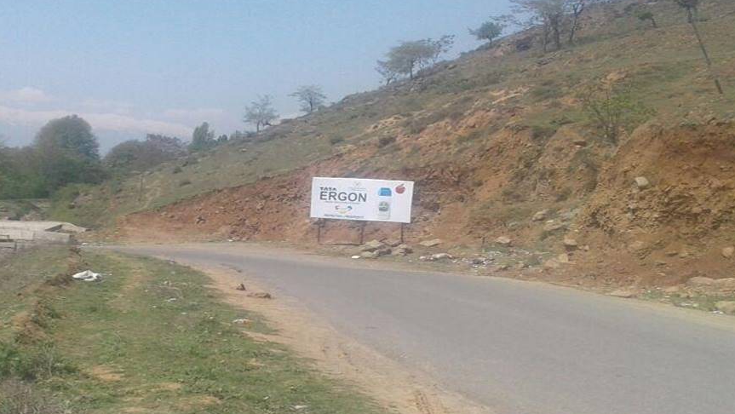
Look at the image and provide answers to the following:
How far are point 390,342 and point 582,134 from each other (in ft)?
87.7

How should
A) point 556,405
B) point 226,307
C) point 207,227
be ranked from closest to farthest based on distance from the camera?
point 556,405 → point 226,307 → point 207,227

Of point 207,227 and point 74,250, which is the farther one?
point 207,227

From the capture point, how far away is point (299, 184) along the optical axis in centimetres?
5065

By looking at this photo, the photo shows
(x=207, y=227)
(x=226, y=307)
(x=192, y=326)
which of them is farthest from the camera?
(x=207, y=227)

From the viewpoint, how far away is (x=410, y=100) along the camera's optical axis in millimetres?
68745

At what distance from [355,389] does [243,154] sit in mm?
63045

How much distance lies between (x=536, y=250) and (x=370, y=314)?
1303 centimetres

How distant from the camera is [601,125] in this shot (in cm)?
3662

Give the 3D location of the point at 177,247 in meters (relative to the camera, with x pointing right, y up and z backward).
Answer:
(-9.03, -1.95, -44.33)

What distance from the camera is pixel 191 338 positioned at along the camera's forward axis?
42.6 ft

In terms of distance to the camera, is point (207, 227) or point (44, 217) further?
point (44, 217)

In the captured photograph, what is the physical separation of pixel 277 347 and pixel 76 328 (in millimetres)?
3086

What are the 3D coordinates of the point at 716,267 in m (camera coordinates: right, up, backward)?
(8.48, -1.45, -21.63)

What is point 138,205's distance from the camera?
6313 centimetres

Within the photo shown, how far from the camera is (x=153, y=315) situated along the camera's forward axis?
15.4 m

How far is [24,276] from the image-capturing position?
22.6 metres

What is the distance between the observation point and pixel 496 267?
91.2ft

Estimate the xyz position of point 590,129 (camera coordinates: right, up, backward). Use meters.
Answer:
(9.56, 3.35, -38.75)

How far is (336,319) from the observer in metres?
16.6

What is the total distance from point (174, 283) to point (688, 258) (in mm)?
12685

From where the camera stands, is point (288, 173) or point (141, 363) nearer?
point (141, 363)

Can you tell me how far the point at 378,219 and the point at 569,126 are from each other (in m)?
9.41
